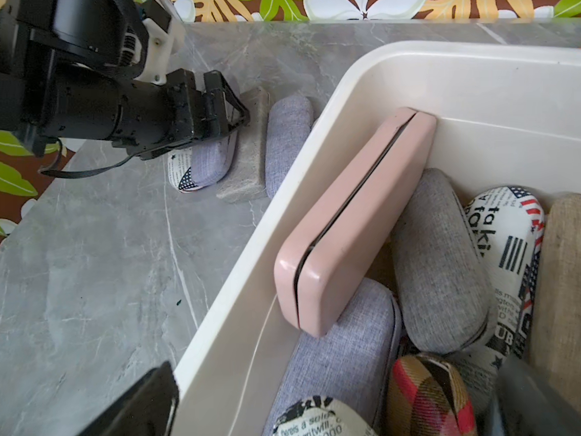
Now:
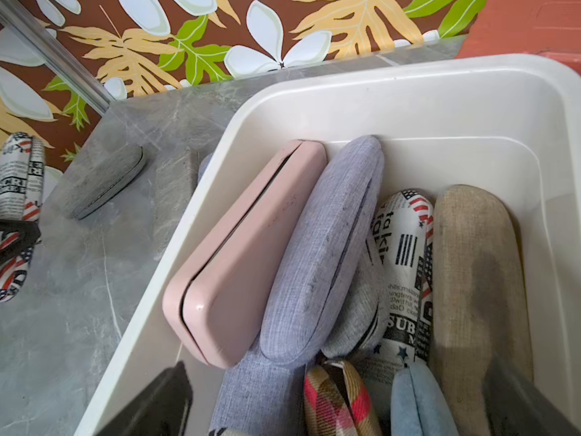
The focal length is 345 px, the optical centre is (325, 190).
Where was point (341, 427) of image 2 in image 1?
[447, 434]
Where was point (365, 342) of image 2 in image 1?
[469, 346]
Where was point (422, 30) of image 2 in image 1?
[535, 4]
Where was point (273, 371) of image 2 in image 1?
[358, 348]
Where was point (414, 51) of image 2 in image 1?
[521, 26]
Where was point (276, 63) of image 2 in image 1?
[359, 12]
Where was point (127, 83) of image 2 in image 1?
[198, 5]
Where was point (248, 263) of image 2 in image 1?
[359, 238]
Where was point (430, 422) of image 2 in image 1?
out of view
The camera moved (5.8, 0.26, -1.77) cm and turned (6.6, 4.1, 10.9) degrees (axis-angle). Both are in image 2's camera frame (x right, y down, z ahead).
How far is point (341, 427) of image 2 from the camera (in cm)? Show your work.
In image 1: (447, 434)
Lens distortion: small, but non-square pixels can throw off triangulation
Estimated depth ≈ 17.0 cm
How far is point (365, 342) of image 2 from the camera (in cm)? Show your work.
In image 1: (469, 346)
Lens distortion: small, but non-square pixels can throw off triangulation
Estimated depth ≈ 20.6 cm
